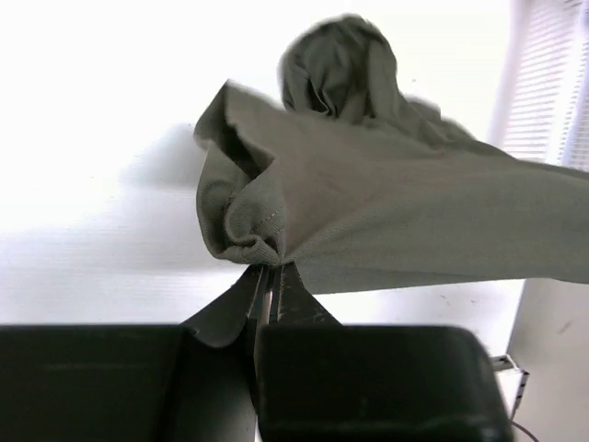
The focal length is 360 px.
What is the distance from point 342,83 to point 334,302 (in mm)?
307

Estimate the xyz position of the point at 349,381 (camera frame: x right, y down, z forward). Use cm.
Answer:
(0.5, 1.4, 3.1)

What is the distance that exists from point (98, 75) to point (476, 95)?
538 millimetres

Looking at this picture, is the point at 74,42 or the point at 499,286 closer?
the point at 74,42

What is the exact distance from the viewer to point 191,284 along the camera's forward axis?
1.463ft

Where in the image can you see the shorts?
[386, 220]

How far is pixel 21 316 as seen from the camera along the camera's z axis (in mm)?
378

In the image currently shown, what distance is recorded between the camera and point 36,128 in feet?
1.140

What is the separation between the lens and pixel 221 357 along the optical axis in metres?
0.045

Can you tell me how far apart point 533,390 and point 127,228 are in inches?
34.93

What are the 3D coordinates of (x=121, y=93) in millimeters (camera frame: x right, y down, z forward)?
(-171, -135, 371)

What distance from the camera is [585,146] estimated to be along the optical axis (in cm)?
67.7

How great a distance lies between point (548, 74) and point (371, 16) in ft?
1.072

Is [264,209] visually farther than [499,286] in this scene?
No

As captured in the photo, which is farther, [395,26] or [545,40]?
[545,40]

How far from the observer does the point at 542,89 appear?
23.28 inches

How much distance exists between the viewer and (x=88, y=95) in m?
0.359

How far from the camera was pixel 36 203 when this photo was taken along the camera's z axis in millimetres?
361
